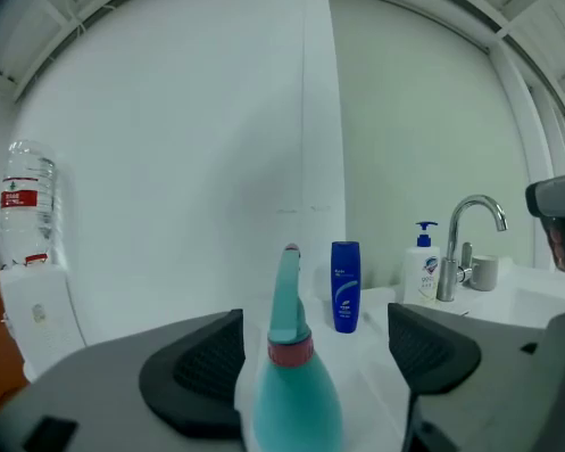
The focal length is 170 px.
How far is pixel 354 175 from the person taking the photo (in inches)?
19.57

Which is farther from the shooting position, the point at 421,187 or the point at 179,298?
the point at 421,187

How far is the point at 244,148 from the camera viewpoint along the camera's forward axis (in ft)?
1.247

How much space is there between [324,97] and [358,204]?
0.326m

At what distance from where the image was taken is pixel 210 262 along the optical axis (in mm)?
390

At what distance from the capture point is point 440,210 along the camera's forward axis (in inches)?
18.51

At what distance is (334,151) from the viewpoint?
36.4 centimetres

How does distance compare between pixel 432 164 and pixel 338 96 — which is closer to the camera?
pixel 338 96

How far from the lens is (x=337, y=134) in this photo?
1.189 ft

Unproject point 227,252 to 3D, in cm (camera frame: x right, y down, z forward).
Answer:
(-12.3, 5.9, 38.6)

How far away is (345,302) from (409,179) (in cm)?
48.6

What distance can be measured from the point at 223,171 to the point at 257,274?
247 millimetres

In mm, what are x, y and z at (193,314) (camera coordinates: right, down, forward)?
(-228, 220, 396)

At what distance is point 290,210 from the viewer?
0.374 metres

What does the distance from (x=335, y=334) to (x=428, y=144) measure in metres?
0.721

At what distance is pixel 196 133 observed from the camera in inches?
15.33
